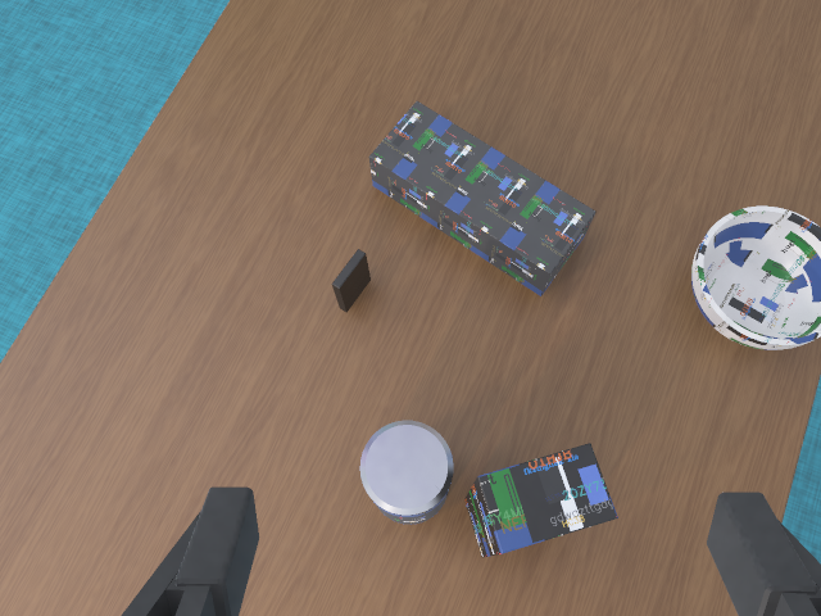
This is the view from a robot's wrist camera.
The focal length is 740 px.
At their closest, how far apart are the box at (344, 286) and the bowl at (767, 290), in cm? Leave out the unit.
28.3

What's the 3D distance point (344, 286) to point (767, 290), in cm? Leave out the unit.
38.8

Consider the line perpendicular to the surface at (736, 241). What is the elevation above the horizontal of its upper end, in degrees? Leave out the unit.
34

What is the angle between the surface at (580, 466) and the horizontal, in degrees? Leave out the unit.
0

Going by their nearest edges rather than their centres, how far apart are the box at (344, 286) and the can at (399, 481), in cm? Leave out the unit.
13.3

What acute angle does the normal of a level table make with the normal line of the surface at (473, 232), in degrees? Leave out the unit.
89

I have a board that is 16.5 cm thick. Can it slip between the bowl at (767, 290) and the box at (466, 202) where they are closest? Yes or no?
no

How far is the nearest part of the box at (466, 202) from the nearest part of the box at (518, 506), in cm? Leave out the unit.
16.2

